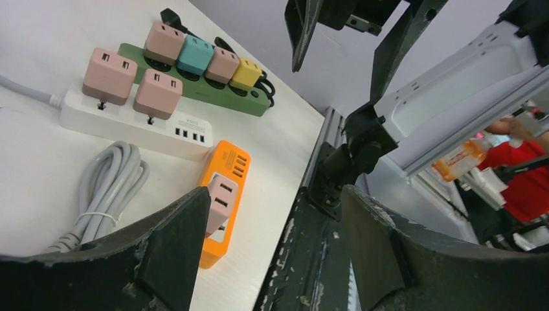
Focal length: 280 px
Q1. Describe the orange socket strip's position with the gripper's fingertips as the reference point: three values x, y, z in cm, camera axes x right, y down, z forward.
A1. (-6.2, -1.0, 19.8)

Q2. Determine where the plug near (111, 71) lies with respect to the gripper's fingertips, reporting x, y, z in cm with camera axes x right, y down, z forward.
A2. (-16.2, -10.2, 12.2)

